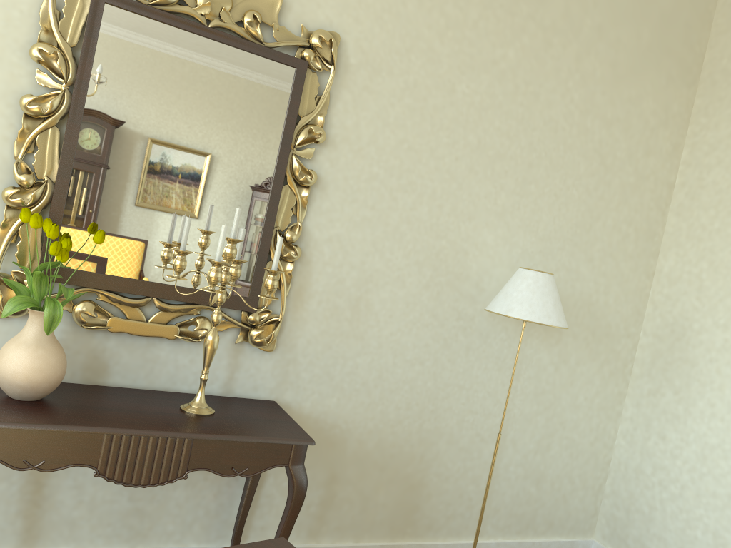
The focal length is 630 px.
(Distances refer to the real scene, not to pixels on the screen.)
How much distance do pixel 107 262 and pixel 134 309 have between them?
21 cm

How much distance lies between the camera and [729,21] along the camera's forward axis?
3530 mm

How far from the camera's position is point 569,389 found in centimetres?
350

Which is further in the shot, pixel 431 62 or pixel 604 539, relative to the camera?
pixel 604 539

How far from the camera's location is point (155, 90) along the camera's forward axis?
2.34 meters

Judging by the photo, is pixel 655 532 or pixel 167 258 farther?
pixel 655 532

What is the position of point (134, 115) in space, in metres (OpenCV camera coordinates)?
(-0.85, -0.58, 2.32)

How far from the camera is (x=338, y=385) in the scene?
9.43 feet

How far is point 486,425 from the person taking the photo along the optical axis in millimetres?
3277

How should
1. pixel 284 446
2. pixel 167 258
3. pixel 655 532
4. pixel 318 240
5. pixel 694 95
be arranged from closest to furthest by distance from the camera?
pixel 284 446 < pixel 167 258 < pixel 318 240 < pixel 655 532 < pixel 694 95

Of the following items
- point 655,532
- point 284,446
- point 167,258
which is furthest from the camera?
point 655,532

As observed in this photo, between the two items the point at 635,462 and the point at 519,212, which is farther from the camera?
the point at 635,462

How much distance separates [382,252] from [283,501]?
3.96 ft

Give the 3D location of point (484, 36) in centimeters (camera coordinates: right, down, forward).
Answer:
(56, -112, 298)

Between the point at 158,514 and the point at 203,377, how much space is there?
0.72 meters

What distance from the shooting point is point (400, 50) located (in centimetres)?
280

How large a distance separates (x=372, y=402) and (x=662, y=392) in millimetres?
1694

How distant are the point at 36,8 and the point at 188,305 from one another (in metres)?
1.17

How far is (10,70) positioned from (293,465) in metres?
1.68

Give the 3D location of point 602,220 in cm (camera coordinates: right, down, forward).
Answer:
(129, -29, 344)

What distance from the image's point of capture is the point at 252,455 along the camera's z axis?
85.7 inches

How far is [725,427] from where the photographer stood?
315cm

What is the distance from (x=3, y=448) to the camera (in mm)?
1841
